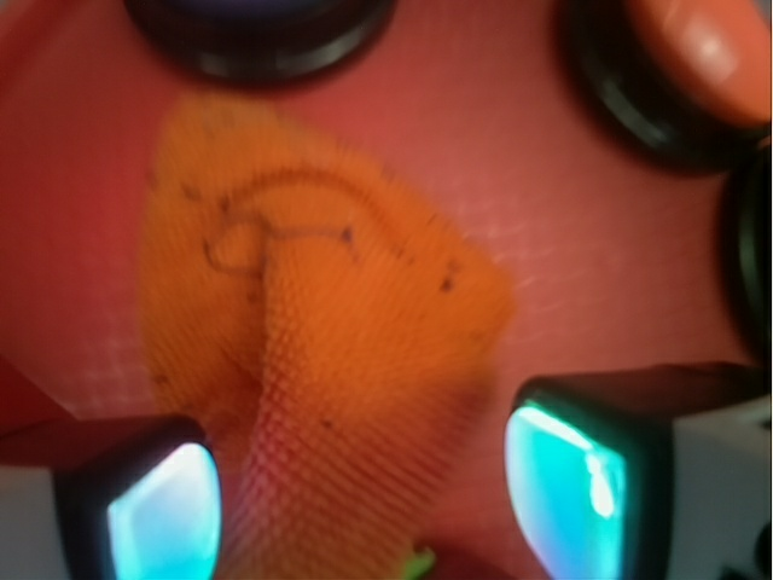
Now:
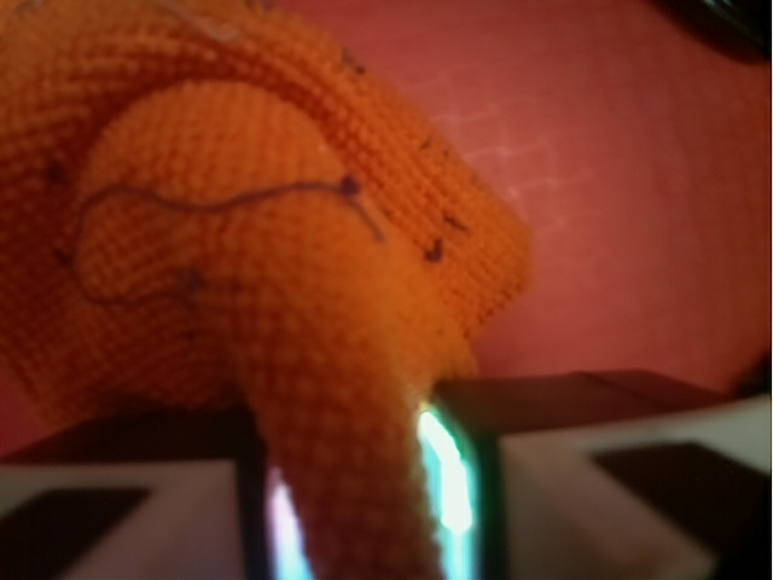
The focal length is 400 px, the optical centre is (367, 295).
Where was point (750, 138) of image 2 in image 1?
[687, 234]
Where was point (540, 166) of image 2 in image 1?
[523, 242]
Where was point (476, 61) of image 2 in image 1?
[486, 170]
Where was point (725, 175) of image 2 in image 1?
[662, 260]
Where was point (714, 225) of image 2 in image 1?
[651, 295]
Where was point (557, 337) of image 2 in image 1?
[527, 362]
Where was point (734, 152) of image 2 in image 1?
[672, 244]
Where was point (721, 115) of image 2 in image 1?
[663, 217]
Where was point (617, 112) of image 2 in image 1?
[581, 211]
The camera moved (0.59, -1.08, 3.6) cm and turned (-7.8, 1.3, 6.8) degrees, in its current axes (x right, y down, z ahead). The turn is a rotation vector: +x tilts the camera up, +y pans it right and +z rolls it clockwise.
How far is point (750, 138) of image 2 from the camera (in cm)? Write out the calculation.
In image 1: (687, 234)
Lens distortion: too large to triangulate
Estimated depth ≈ 8.3 cm
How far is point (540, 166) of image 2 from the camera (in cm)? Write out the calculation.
In image 1: (523, 242)
Lens distortion: small
Without the rotation = (523, 242) rotated by (7.8, -1.3, -6.8) degrees = (507, 168)
Shift in x = 507 - 540 = -33 px
Pixels from centre = 507 - 367 = 140 px
Depth = (focal length · move right - pixels from centre · move ahead) / shift = (400 · 0.59 - 140 · 3.6) / (-33) = (236 - 504) / (-33) = -268 / (-33) = 8.1 cm
